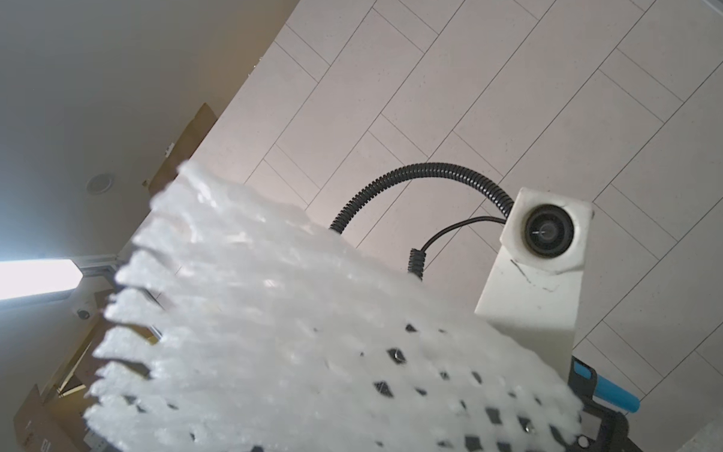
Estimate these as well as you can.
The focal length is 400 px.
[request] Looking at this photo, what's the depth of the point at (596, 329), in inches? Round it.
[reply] 25 inches
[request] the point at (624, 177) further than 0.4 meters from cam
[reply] yep
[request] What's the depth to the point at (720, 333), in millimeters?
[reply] 567 millimeters
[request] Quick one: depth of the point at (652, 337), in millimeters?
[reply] 599 millimeters
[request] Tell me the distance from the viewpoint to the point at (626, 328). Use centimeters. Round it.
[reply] 61 centimeters
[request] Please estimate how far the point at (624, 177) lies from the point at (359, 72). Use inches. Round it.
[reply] 19 inches
